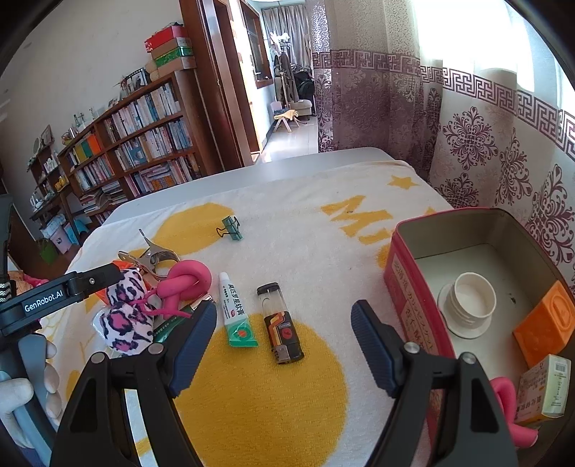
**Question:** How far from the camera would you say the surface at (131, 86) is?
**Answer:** 91.2 centimeters.

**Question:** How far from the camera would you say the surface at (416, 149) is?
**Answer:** 44.9 centimeters.

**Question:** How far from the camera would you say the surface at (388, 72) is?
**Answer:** 33.5 centimeters.

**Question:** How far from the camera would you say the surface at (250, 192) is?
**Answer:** 38.9 centimeters.

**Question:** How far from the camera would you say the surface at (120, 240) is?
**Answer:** 36.7 centimeters.

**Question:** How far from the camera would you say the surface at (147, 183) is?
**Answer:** 140.8 centimeters.

